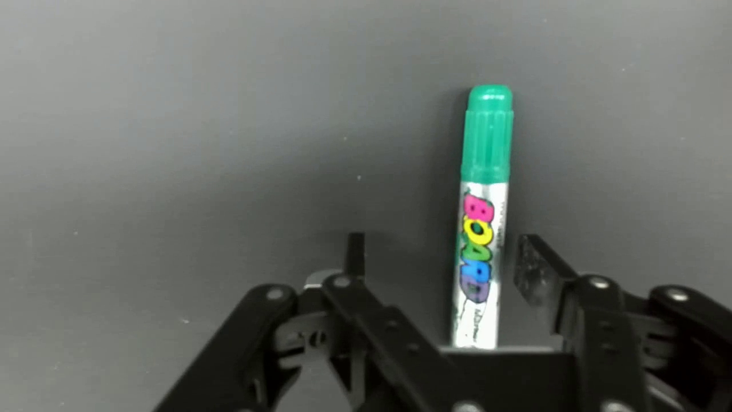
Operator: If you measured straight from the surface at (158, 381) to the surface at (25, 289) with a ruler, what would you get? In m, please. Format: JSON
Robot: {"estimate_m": 0.071}
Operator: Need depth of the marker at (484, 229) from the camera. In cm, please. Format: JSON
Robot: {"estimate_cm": 15.8}
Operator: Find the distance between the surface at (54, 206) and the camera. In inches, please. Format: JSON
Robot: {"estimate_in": 6.8}
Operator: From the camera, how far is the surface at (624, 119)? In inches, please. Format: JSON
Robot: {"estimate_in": 6.3}
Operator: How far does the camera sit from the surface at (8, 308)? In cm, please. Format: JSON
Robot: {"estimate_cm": 18.8}
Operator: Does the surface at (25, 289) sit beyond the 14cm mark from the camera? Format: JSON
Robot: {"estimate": true}
